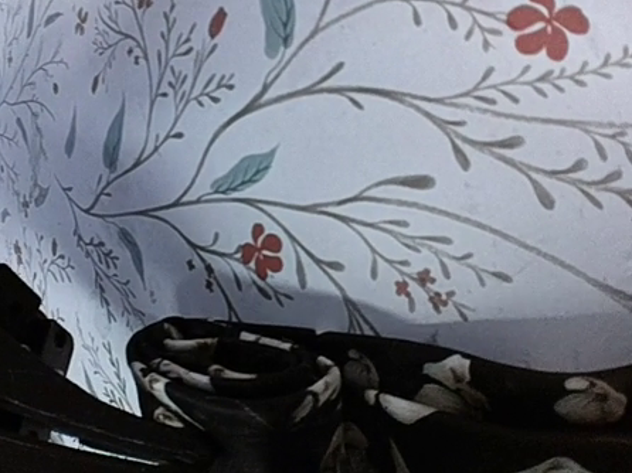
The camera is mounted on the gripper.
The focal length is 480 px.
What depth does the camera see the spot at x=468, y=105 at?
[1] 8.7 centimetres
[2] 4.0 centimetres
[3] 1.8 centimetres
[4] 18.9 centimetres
[1] 8.7 centimetres
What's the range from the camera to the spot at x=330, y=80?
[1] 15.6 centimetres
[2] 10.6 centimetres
[2] 10.6 centimetres
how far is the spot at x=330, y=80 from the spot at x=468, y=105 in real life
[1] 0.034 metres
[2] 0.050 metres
[1] 0.034 metres
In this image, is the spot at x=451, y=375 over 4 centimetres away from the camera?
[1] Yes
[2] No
[1] Yes
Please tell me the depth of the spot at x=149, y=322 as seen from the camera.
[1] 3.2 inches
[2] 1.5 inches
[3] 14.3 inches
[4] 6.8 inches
[4] 6.8 inches
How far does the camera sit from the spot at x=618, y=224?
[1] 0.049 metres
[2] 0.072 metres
[2] 0.072 metres
